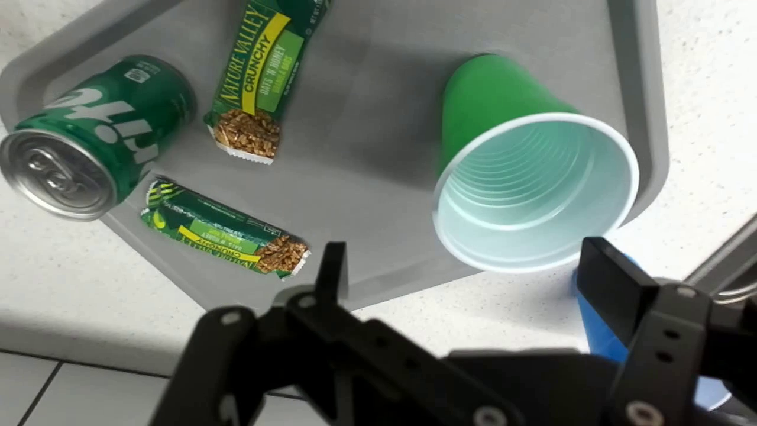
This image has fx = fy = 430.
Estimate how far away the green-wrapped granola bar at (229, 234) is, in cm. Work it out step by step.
Actual size ≈ 13.4 cm
Opposite edges: (146, 198), (301, 267)
Size in the image = √((301 - 146)² + (267 - 198)²) = 170 px
Distance = focal length · actual size / size in the image = 430 · 13.4 / 170 = 33.9 cm
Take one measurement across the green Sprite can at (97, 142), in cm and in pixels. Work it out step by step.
Actual size ≈ 11.2 cm
Opposite edges: (25, 195), (185, 79)
Size in the image = √((185 - 25)² + (195 - 79)²) = 198 px
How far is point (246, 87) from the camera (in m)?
0.263
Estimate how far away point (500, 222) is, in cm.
25.1
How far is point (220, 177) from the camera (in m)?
0.339
